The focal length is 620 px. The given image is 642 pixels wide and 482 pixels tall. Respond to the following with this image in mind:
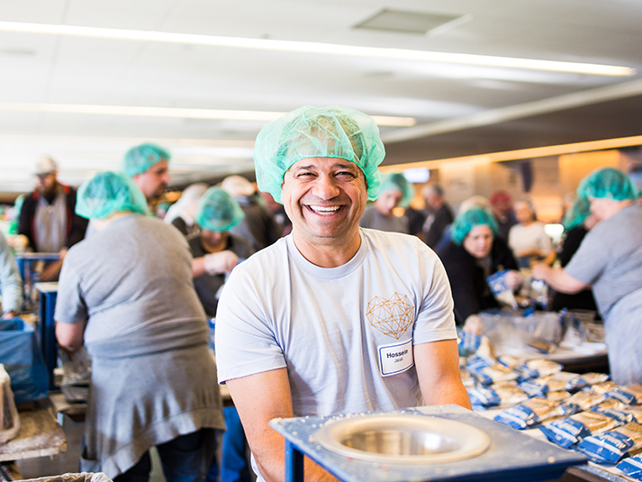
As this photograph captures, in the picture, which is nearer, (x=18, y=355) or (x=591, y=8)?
(x=18, y=355)

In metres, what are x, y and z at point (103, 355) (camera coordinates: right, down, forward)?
(-0.82, 0.43, 2.35)

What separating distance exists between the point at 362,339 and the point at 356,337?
2 cm

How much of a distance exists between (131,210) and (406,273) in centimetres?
151

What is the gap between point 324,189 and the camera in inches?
54.1

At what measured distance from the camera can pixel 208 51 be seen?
241 inches

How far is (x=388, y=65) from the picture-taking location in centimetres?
663

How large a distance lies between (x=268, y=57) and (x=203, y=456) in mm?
4698

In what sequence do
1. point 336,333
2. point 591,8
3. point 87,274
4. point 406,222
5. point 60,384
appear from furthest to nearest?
point 406,222, point 591,8, point 60,384, point 87,274, point 336,333

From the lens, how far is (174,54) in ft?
20.3

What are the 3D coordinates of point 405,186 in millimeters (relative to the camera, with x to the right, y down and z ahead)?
(718, -458, 5247)

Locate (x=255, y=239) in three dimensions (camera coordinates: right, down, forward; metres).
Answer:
(-0.51, -0.01, 4.81)

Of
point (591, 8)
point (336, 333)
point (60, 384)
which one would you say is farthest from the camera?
point (591, 8)

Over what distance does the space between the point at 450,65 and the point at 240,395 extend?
5931 mm

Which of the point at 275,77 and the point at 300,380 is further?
the point at 275,77

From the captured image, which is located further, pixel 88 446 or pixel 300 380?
pixel 88 446

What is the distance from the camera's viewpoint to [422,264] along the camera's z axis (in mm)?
1475

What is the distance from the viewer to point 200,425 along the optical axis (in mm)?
2424

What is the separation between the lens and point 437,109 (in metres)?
9.44

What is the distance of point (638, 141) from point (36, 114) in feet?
28.5

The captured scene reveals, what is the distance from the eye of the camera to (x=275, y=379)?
4.34 feet

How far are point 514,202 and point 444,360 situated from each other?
940 centimetres

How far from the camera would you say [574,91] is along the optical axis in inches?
316
